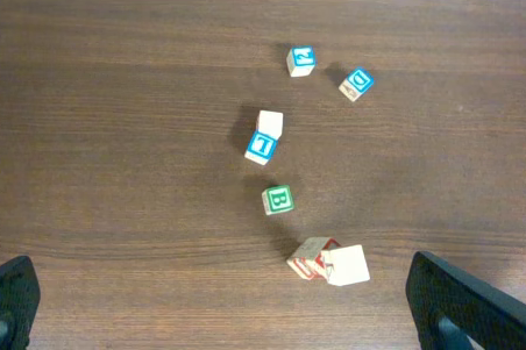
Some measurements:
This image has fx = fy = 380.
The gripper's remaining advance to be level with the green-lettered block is thirty-two centimetres.
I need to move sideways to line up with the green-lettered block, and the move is six centimetres to the right.
